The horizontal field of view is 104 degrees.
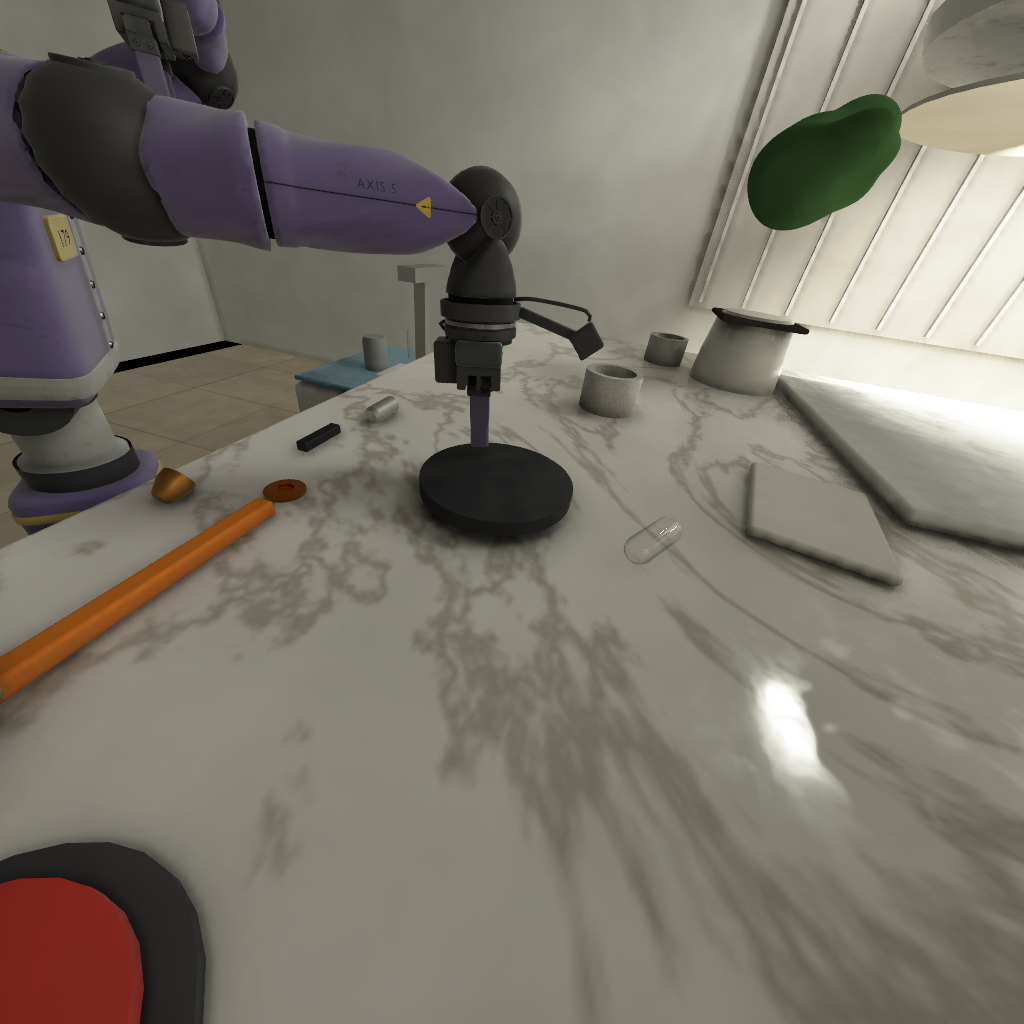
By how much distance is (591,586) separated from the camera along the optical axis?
312mm

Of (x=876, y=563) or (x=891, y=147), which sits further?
(x=891, y=147)

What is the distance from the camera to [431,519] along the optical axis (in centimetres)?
35.9

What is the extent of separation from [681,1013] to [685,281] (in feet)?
9.63

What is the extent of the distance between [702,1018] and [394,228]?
425 millimetres

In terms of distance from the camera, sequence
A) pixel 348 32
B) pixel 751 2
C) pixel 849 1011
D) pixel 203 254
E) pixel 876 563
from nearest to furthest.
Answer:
pixel 849 1011 → pixel 876 563 → pixel 751 2 → pixel 348 32 → pixel 203 254

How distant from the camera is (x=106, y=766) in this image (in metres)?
0.18

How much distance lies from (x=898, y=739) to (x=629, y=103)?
295.3 centimetres

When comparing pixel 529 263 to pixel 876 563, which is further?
pixel 529 263

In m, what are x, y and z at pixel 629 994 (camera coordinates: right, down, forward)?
(0.043, 0.175, 0.143)

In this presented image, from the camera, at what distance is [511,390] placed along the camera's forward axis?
67.8cm

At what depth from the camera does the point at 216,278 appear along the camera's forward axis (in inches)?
129.81

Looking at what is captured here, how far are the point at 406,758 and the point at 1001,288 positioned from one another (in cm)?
335.2

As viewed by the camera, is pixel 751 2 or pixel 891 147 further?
pixel 751 2

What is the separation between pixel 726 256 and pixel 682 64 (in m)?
0.90

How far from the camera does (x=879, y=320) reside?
86.55 inches

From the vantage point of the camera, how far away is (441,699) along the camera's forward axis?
8.83 inches

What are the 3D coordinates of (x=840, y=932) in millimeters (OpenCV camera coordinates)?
(136, 174, 163)

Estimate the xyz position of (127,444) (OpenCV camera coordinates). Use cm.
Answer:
(-57.5, -10.1, 59.1)

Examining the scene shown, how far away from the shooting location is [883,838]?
0.19 meters

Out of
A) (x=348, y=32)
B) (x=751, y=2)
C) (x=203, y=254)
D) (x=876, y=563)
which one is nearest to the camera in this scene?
(x=876, y=563)

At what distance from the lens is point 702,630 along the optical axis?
11.34 inches

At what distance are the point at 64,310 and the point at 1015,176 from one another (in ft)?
11.06
